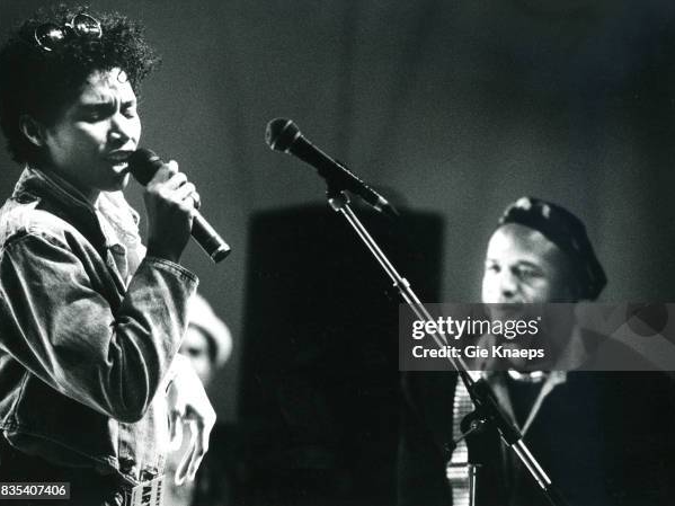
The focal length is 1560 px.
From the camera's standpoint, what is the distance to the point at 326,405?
5.26 meters

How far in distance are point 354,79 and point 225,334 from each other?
102 centimetres

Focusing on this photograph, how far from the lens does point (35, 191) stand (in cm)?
518

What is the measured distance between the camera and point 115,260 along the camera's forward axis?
5.17m

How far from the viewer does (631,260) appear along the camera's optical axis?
18.2 feet

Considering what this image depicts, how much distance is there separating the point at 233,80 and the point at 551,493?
70.3 inches

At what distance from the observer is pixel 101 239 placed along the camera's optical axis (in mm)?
5183

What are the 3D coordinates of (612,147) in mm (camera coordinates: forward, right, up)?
(5629, 991, 382)

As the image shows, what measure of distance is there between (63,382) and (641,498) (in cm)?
202

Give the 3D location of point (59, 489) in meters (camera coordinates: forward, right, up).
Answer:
(4.97, -0.89, -0.75)

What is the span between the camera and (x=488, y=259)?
214 inches

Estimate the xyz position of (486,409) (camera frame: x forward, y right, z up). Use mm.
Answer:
(5102, 486, -512)

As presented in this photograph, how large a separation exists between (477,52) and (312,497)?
1681 millimetres

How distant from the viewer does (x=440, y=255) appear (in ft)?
17.7

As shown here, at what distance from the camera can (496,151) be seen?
556 centimetres

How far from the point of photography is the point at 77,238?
508 cm

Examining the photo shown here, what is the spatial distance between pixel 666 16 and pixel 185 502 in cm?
246

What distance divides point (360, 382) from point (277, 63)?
1161mm
